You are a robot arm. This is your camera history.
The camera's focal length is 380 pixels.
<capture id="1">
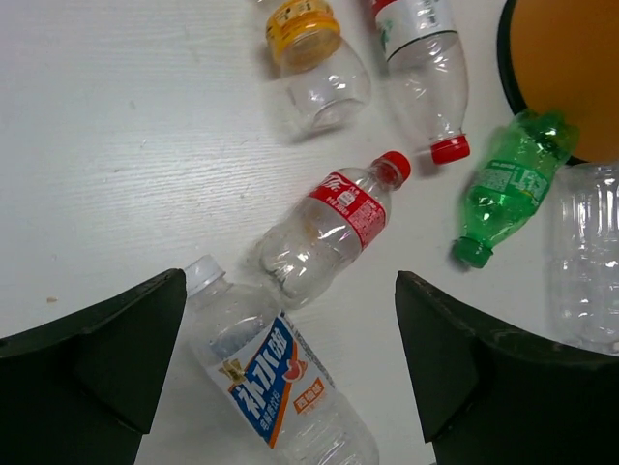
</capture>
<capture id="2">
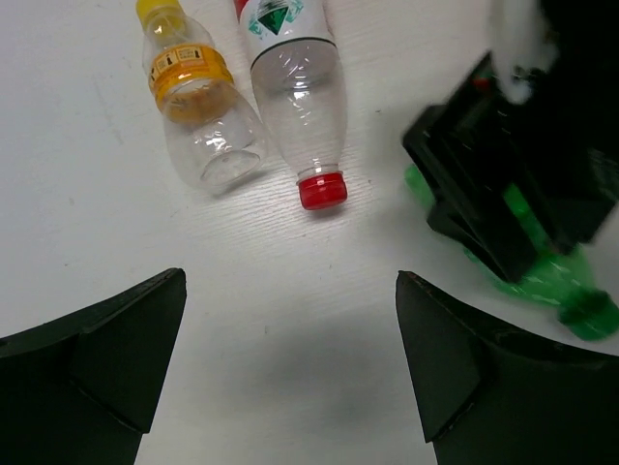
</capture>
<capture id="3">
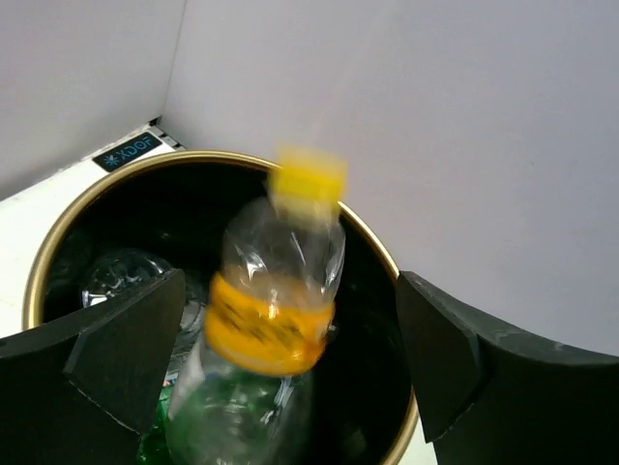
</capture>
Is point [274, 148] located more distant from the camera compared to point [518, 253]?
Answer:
Yes.
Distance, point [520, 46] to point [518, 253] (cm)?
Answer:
26.7 cm.
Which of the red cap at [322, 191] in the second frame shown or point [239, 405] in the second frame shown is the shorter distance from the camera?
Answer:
The red cap at [322, 191] in the second frame shown.
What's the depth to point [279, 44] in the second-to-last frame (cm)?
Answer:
23.8 cm.
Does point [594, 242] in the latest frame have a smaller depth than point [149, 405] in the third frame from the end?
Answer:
No.
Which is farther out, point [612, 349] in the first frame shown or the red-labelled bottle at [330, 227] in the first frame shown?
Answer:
Point [612, 349] in the first frame shown.
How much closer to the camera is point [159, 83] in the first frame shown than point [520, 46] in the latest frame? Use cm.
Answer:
10.1 cm.
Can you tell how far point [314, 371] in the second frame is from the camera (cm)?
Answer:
28.7 cm.
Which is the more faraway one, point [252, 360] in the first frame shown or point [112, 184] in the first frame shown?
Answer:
Point [112, 184] in the first frame shown.
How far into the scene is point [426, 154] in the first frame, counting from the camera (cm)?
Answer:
36.6 cm.
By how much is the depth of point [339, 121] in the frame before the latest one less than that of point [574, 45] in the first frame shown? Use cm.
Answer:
6.7 cm.
